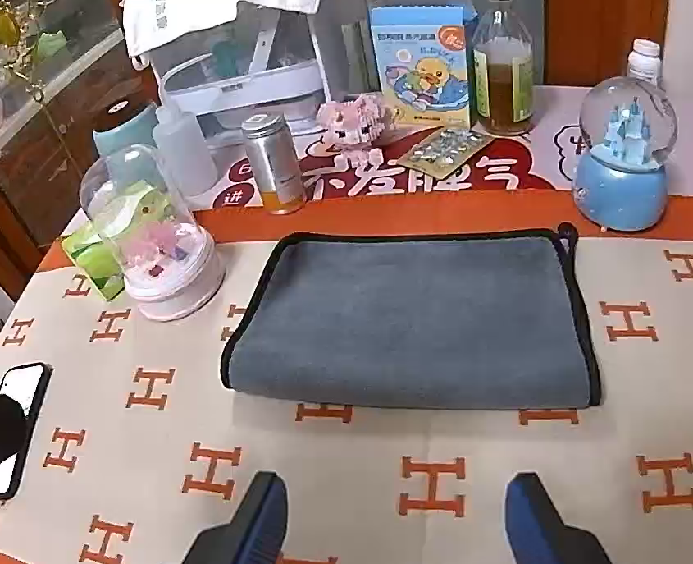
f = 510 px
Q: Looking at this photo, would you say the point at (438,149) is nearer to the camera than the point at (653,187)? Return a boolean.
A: false
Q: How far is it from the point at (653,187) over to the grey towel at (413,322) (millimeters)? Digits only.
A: 270
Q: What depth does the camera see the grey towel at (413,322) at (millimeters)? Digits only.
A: 418
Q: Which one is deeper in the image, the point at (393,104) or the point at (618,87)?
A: point at (393,104)
